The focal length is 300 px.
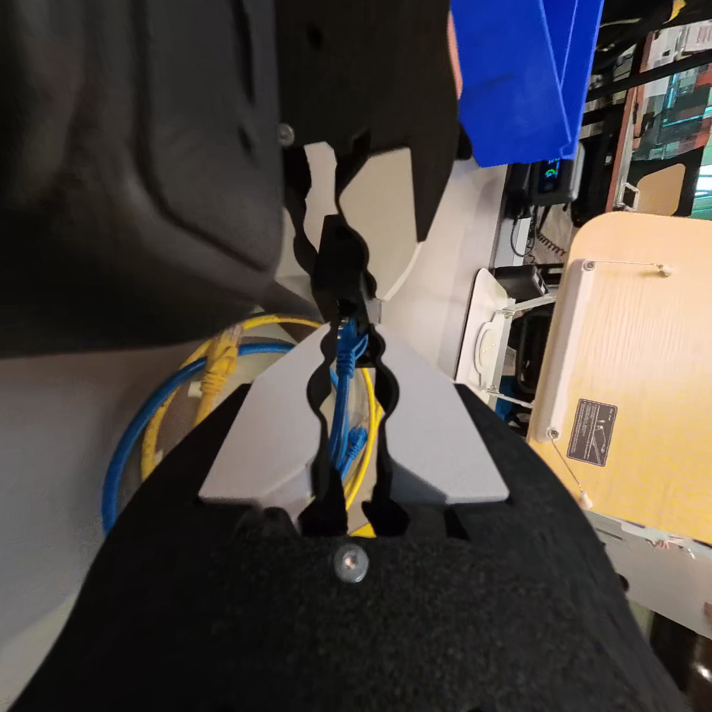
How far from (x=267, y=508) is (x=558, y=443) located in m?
0.386

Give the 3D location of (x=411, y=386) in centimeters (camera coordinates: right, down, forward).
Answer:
(1.7, 1.0, 9.3)

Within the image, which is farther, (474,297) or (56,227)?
(474,297)

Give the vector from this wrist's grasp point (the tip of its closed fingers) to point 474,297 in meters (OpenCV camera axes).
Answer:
(0.173, -0.071, 0.283)

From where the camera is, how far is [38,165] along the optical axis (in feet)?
0.075

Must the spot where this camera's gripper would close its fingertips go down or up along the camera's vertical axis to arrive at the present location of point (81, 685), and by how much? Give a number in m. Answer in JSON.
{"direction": "down", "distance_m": 0.057}

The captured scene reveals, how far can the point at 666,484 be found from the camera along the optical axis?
0.325 metres

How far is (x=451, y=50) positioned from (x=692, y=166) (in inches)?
115.55

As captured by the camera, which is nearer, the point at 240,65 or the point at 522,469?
the point at 240,65

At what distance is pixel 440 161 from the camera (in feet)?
0.307

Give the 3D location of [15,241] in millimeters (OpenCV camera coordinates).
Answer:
(-28, -9, 25)

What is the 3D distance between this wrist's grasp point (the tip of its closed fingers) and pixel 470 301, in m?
0.337

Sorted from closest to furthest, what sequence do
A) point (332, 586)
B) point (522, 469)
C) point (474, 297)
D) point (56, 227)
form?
1. point (56, 227)
2. point (332, 586)
3. point (522, 469)
4. point (474, 297)

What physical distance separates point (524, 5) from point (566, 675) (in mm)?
324

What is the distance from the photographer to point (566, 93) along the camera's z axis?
34.3 cm

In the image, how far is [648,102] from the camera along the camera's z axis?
6.930 ft

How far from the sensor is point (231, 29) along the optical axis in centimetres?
3.4

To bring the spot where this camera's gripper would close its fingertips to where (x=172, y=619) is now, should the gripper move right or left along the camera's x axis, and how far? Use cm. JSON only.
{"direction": "left", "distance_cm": 2.6}

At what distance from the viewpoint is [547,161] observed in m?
0.456

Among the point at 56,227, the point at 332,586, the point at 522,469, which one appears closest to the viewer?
the point at 56,227

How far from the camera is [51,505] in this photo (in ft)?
0.426

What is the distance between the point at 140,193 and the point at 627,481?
0.469 meters

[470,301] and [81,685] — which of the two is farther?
[470,301]

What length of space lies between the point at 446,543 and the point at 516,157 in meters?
0.442

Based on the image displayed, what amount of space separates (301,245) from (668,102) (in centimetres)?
685.1

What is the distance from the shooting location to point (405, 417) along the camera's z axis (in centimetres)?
8.3

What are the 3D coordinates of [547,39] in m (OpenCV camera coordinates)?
(0.137, -0.227, 0.214)
